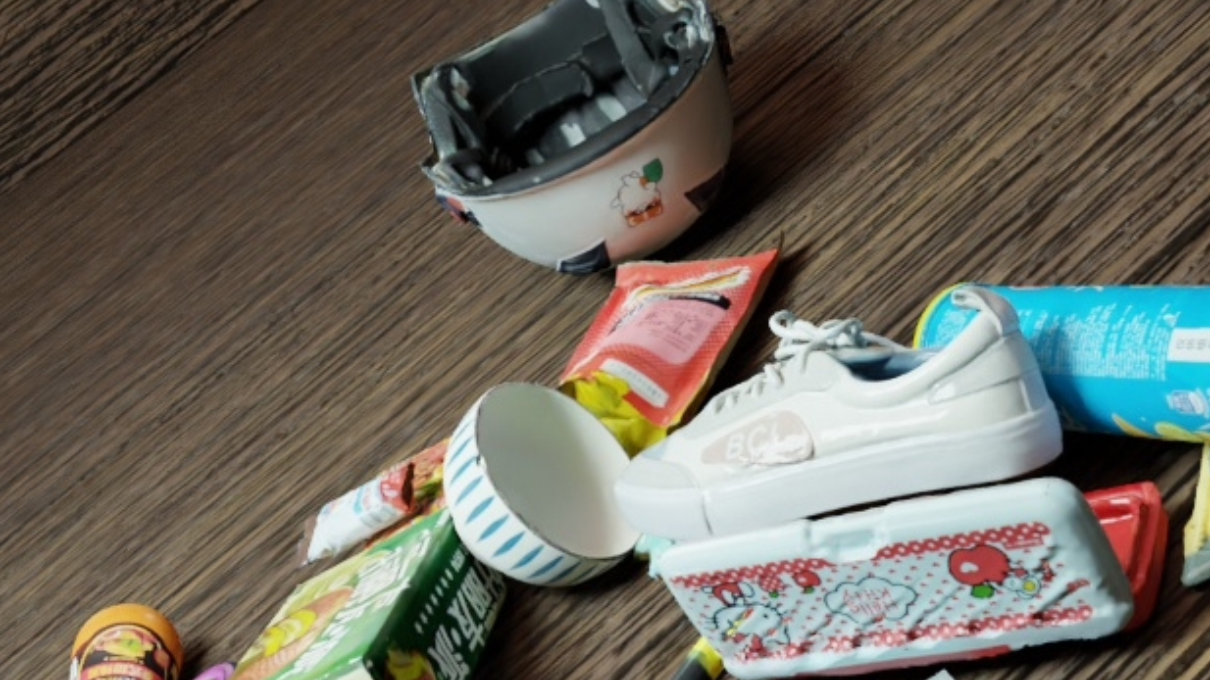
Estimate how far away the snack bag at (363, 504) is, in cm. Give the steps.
Edges: (308, 542), (438, 472)
Actual size ≈ 8.9 cm
Apparent size = √((438 - 308)² + (542 - 472)²) = 148 px
Focal length ≈ 1800 px
Distance from the camera = focal length × actual size / apparent size = 1800 × 8.9 / 148 = 108.2 cm
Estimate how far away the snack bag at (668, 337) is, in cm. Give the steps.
Edges: (733, 257), (628, 453)
Actual size ≈ 13.7 cm
Apparent size = √((733 - 628)² + (453 - 257)²) = 222 px
Distance from the camera = focal length × actual size / apparent size = 1800 × 13.7 / 222 = 111.1 cm
